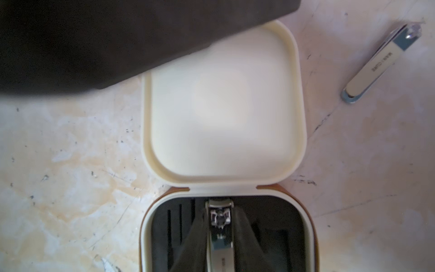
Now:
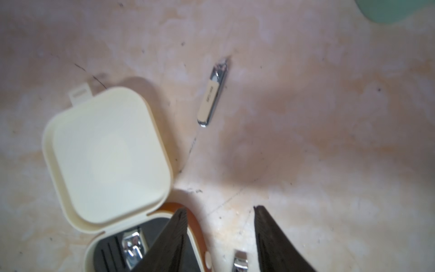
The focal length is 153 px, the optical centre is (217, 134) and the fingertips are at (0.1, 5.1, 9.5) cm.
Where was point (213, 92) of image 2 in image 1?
[388, 60]
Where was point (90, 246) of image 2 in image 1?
[160, 201]
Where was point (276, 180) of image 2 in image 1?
[419, 205]
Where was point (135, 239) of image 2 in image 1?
[227, 212]
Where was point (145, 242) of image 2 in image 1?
[237, 220]
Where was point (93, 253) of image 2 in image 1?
[157, 210]
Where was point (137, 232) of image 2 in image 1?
[230, 205]
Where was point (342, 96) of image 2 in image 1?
out of view
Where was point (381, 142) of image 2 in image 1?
out of view
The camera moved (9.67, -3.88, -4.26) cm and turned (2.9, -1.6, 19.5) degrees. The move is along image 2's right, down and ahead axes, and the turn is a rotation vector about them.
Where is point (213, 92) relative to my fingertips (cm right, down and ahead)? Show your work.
In image 1: (388, 60)
Lens distortion: small
With the camera's turn undone = (388, 60) rotated by (-2.9, 1.6, -19.5) degrees = (358, 14)
Disparity in x = 358 - 213 = 145 px
Pixels from centre = 358 - 217 = 141 px
Depth = (focal length * move right - pixels from centre * move ahead) / disparity = (153 * 9.67 - 141 * (-4.26)) / 145 = (1479.51 - (-600.66)) / 145 = 2080.17 / 145 = 14.3 cm
Right of the camera: about -0.4 cm
Down from the camera: about -3.7 cm
Offset = (right, down, depth) - fingertips = (-0.4, -3.7, 14.3) - (0.1, 5.1, 9.5) = (-0.5, -8.8, 4.8) cm
If I closed now, would that point be between the fingertips? no
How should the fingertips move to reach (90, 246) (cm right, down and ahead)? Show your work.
In image 1: (160, 201)
Lens distortion: small
With the camera's turn undone = (160, 201) rotated by (-2.9, 1.6, -19.5) degrees = (191, 225)
Disparity in x = 191 - 90 = 101 px
Pixels from centre = 191 - 217 = -26 px
Depth = (focal length * move right - pixels from centre * move ahead) / disparity = (153 * 9.67 - (-26) * (-4.26)) / 101 = (1479.51 - 110.76) / 101 = 1368.75 / 101 = 13.6 cm
Right of the camera: about -11.3 cm
Down from the camera: about 9.3 cm
Offset = (right, down, depth) - fingertips = (-11.3, 9.3, 13.6) - (0.1, 5.1, 9.5) = (-11.4, 4.2, 4.1) cm
If I closed now, would that point be between the fingertips? no
